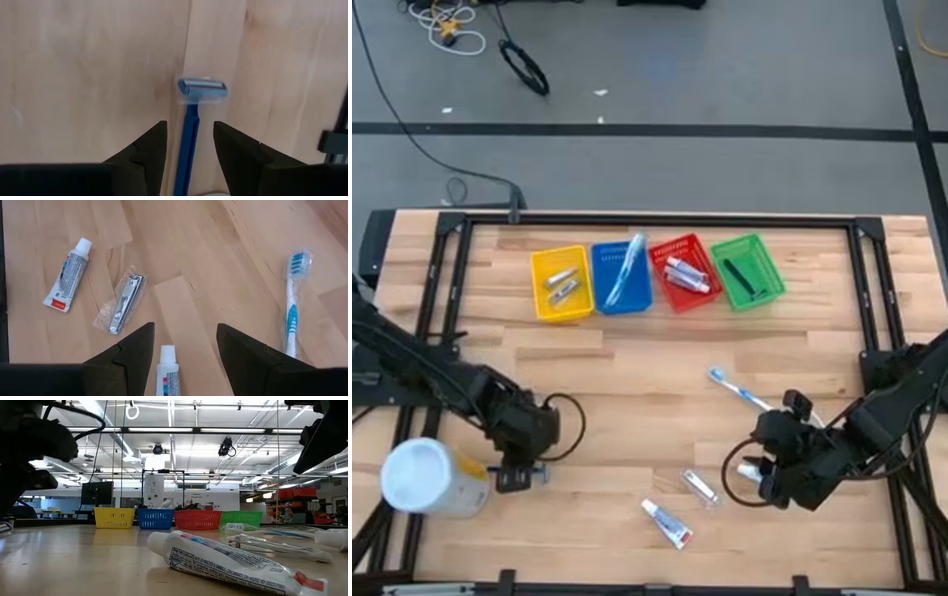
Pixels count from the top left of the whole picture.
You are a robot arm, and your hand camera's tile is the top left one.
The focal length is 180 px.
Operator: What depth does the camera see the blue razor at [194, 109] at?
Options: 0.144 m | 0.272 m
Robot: 0.144 m
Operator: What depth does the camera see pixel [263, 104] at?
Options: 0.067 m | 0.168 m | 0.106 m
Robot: 0.168 m
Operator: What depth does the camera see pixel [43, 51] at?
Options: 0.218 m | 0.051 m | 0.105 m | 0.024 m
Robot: 0.105 m
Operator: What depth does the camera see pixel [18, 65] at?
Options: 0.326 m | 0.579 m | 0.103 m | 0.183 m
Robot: 0.103 m
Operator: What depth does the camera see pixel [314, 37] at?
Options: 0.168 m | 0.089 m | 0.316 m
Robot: 0.168 m
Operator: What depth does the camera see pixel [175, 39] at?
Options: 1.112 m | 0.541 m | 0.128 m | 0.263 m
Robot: 0.128 m
